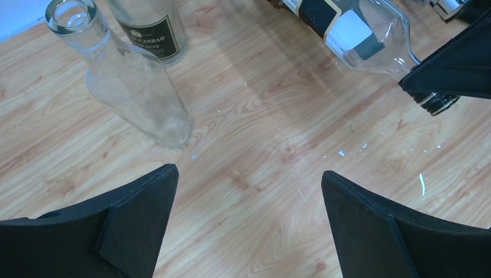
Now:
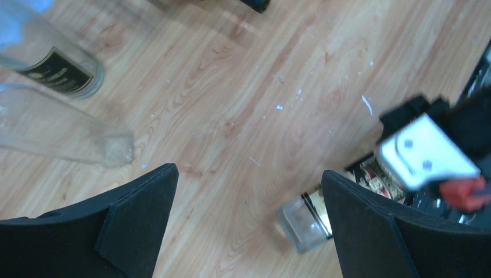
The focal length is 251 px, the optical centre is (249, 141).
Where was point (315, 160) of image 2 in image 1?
hidden
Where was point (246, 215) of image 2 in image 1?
[276, 244]
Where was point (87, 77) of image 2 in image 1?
[175, 51]
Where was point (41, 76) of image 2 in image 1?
[140, 36]
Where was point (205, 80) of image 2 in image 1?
[281, 99]
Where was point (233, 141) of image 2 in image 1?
[287, 167]
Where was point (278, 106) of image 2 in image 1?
[340, 152]
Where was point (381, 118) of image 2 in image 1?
moved
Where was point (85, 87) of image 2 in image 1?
[168, 58]
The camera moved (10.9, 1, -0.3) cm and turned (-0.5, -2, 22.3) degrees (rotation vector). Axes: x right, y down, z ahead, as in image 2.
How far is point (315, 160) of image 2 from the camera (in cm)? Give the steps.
In image 1: hidden, so can't triangulate
Depth ≈ 37.5 cm
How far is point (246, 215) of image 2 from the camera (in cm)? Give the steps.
In image 1: (276, 244)
Lens distortion: small
Corrected for the turn = (276, 244) rotated by (0.5, 2, -22.3) degrees = (321, 223)
Parallax in x = 321 - 246 = 75 px
Pixels from centre = 321 - 249 = 72 px
Depth = (focal length × move right - pixels from centre × move ahead) / parallax = (251 × 10.9 - 72 × (-0.3)) / 75 = (2735.9 - (-21.6)) / 75 = 2757.5 / 75 = 36.8 cm
